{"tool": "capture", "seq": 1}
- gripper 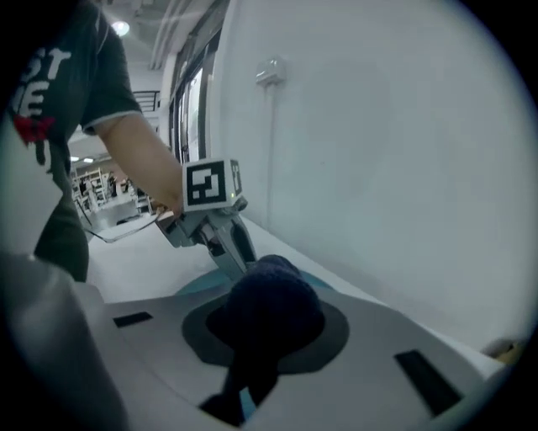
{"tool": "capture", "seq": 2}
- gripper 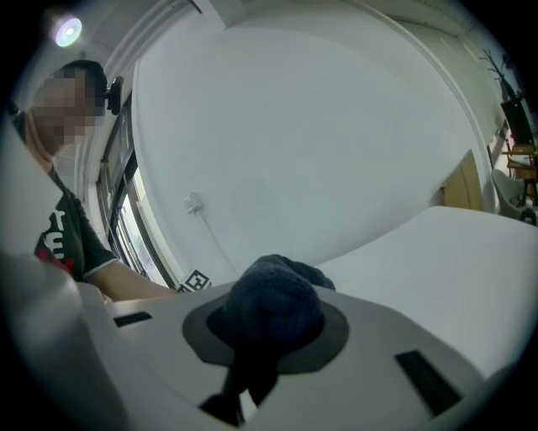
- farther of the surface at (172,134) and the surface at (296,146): the surface at (172,134)
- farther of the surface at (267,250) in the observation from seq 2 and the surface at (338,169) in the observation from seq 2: the surface at (267,250) in the observation from seq 2
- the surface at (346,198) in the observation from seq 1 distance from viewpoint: 262mm
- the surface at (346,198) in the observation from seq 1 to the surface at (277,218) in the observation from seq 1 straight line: 222mm
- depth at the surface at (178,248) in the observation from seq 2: 679mm
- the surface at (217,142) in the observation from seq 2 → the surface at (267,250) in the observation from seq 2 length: 560mm
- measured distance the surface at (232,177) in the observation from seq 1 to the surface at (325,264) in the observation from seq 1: 339mm
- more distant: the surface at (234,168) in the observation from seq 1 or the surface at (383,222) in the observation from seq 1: the surface at (383,222) in the observation from seq 1
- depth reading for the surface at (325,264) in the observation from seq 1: 342mm
